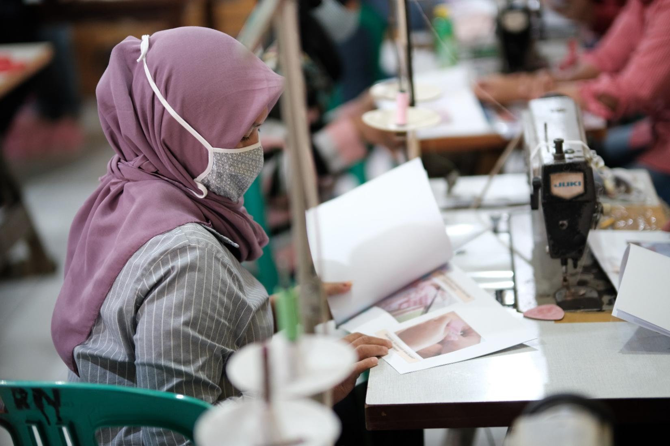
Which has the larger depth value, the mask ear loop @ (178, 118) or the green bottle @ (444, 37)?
The green bottle is more distant.
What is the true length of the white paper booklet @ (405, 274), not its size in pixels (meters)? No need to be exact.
Around 0.32 meters, longest side.
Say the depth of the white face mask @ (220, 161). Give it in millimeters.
It's 1449 millimeters away.
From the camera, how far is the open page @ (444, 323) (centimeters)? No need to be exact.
146 centimeters or so.
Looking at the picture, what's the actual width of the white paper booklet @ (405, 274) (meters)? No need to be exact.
Something like 0.21 meters.
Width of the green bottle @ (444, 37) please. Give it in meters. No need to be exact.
The green bottle @ (444, 37): about 0.05 meters.
